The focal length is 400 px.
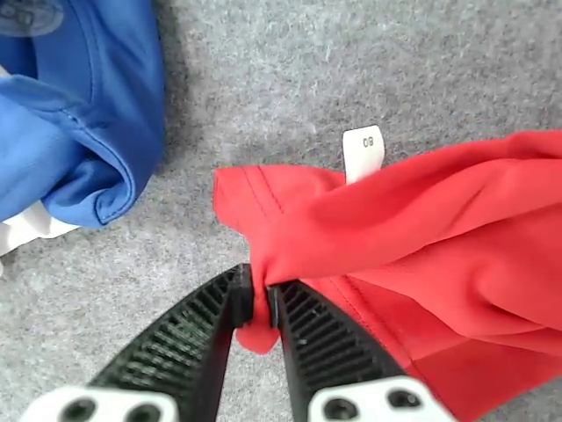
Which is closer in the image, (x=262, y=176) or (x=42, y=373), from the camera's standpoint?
(x=262, y=176)

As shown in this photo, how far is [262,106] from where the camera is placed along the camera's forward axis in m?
0.179

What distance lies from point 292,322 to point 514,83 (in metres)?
0.141

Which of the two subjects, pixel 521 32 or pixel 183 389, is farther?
pixel 521 32

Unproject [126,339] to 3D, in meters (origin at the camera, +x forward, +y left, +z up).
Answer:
(0.213, 0.077, -0.071)

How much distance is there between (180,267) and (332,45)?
12.6cm

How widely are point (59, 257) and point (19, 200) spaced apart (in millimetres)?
61

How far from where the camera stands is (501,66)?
16.6 centimetres

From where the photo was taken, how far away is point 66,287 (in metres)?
0.209

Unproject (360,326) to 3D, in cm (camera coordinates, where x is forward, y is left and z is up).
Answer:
(9.8, -2.2, -2.9)

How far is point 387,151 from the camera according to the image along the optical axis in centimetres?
17.8

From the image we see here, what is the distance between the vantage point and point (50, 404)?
71 millimetres

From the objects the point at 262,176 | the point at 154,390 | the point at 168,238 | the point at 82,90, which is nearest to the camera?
the point at 154,390

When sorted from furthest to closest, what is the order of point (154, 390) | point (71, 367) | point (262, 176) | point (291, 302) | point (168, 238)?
point (71, 367)
point (168, 238)
point (262, 176)
point (291, 302)
point (154, 390)

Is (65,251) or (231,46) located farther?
(65,251)

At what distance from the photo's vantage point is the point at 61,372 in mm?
221

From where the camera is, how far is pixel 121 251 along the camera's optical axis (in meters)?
0.201

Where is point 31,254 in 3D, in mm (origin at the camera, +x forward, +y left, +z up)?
(206, 124, -24)

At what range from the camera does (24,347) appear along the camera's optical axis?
0.219 metres

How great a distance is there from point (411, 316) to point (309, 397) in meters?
0.110

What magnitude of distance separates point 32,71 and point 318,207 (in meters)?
0.112

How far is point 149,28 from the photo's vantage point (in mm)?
161
